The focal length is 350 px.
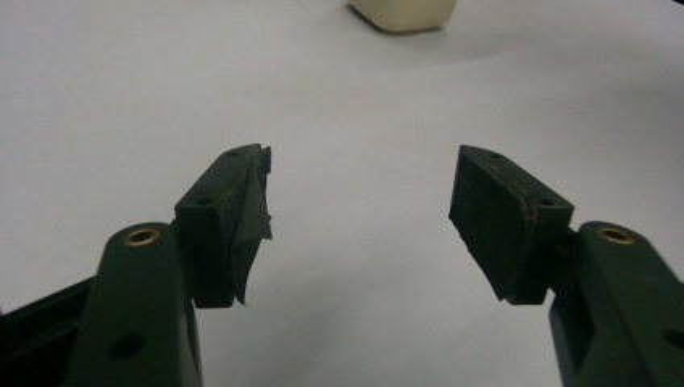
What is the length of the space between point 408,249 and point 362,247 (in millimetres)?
21

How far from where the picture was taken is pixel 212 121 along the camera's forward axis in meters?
0.195

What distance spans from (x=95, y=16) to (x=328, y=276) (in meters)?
0.263

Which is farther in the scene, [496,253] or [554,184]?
[554,184]

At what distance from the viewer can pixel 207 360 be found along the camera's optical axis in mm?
116

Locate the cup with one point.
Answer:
[400, 13]

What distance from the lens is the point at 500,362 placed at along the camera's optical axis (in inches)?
5.08

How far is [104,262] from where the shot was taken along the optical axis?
6.6 cm

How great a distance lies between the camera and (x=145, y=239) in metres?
0.074

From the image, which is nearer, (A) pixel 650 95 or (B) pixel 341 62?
(B) pixel 341 62

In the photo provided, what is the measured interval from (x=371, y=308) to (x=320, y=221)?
45 mm

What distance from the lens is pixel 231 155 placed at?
0.101 m

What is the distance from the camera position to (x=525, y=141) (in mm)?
224

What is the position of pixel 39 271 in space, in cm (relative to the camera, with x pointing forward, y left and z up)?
(12.8, 11.2, -2.9)

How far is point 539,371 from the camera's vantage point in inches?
5.07

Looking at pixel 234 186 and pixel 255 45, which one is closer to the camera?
pixel 234 186

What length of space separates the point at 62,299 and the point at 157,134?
0.136 metres

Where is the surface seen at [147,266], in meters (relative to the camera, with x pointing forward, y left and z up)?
(0.065, 0.036, -0.014)
